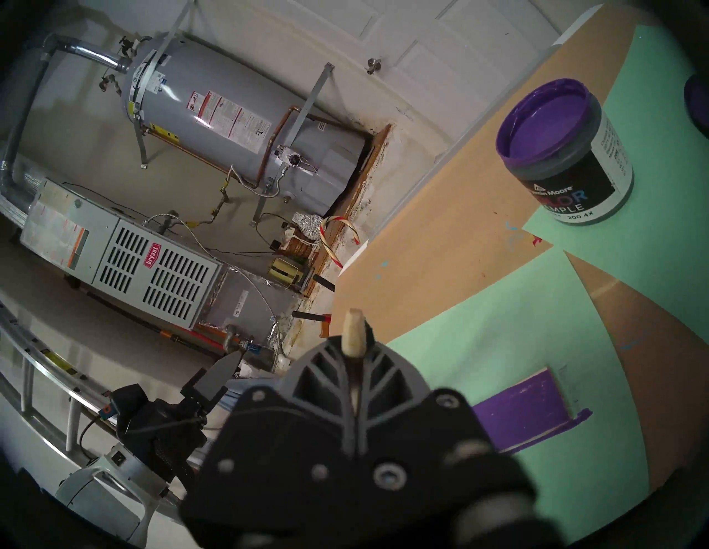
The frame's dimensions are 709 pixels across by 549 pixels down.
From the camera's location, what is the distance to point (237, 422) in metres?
0.07

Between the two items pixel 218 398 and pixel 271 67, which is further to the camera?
pixel 271 67

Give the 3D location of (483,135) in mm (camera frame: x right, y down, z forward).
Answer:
(171, -170, 328)

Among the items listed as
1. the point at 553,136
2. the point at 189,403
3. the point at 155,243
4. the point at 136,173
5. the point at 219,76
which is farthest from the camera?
the point at 136,173

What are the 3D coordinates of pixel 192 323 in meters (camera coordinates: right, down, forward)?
(-0.752, 0.265, 1.205)

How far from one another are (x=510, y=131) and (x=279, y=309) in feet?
4.84

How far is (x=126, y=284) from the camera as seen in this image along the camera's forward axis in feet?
3.59

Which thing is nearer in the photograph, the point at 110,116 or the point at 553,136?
the point at 553,136

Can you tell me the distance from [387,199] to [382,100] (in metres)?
0.55

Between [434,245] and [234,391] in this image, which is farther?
[234,391]

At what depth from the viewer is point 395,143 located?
5.098 feet

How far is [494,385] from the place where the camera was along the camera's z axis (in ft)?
0.59

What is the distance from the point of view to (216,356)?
1.61 m

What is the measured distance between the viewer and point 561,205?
0.535 ft

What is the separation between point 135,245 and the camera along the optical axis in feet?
3.64

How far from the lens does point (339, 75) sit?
1.39m

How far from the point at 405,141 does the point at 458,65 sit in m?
0.56

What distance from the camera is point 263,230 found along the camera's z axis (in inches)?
79.73

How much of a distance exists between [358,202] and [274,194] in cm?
47.1

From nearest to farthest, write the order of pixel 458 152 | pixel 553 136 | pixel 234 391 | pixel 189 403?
pixel 553 136
pixel 189 403
pixel 458 152
pixel 234 391

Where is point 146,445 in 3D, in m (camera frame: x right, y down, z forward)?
(-0.215, 0.187, 0.231)

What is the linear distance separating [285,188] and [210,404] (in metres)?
1.51

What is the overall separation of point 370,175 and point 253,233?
1018mm
